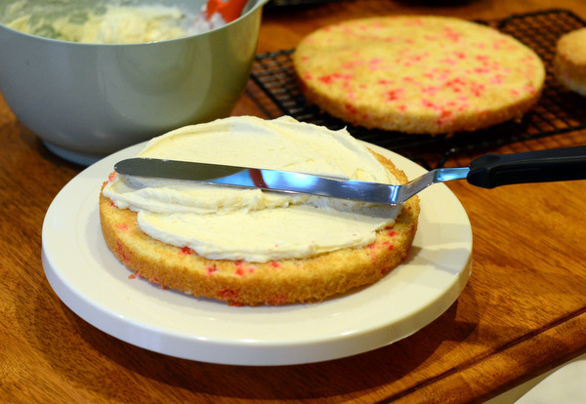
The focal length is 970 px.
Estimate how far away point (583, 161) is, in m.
0.571
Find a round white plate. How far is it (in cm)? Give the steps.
Pixel: (259, 323)
Endpoints: (48, 279), (458, 294)
Apparent size = sqrt((458 - 48)^2 + (294 - 279)^2) = 410 px
Actual size ≈ 24.9 cm
Distance from the camera = focal length * actual size / apparent size = 970 * 24.9 / 410 = 58.9 cm
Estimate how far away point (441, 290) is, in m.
0.599
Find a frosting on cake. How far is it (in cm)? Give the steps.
Pixel: (256, 210)
Endpoints: (104, 192), (399, 207)
Apparent size = sqrt((399 - 104)^2 + (207 - 192)^2) = 295 px
Actual size ≈ 19.1 cm
Distance from the camera = focal length * actual size / apparent size = 970 * 19.1 / 295 = 62.8 cm
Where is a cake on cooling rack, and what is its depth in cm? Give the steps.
Pixel: (418, 74)
Endpoints: (295, 66), (543, 82)
Apparent size = sqrt((543 - 295)^2 + (82 - 66)^2) = 249 px
Actual size ≈ 23.5 cm
Distance from the camera = focal length * actual size / apparent size = 970 * 23.5 / 249 = 91.5 cm
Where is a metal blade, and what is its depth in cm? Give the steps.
Pixel: (259, 180)
Endpoints: (116, 164), (396, 193)
Apparent size = sqrt((396 - 116)^2 + (193 - 164)^2) = 281 px
Actual size ≈ 18.4 cm
Distance from the camera = focal length * actual size / apparent size = 970 * 18.4 / 281 = 63.5 cm
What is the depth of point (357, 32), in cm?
103.6
